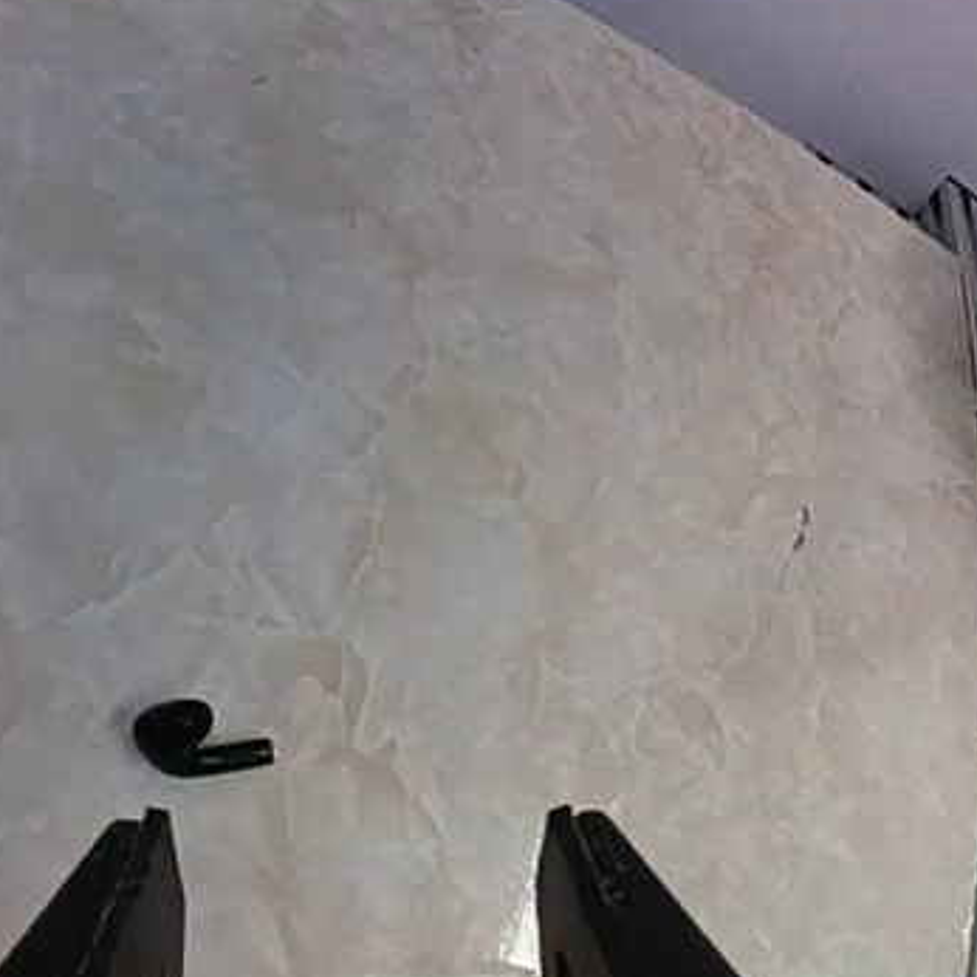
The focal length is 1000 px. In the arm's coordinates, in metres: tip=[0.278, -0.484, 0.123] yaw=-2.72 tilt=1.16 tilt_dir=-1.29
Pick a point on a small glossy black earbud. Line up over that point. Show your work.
Small glossy black earbud: pixel (168, 732)
Where the gripper would land: (185, 953)
Gap right in the image ≈ -0.006 m
Gap up in the image ≈ 0.048 m
Image right, in the arm's axes = (cos(yaw), sin(yaw)) = (cos(-2.72), sin(-2.72)) = (-0.912, -0.409)
Image up, in the arm's axes = (-sin(yaw), cos(yaw)) = (0.409, -0.912)
Move = gap right × image right + gap up × image up = -0.006 × (-0.912, -0.409) + 0.048 × (0.409, -0.912) = (0.025, -0.041) m
New position = tip + move = (0.278, -0.484) + (0.025, -0.041) = (0.303, -0.525) m
Distance to move = √(0.025² + (-0.041)²) = 0.048 m
Lined up before moving (within 0.02 m)? 0.048 ≥ 0.02, so no
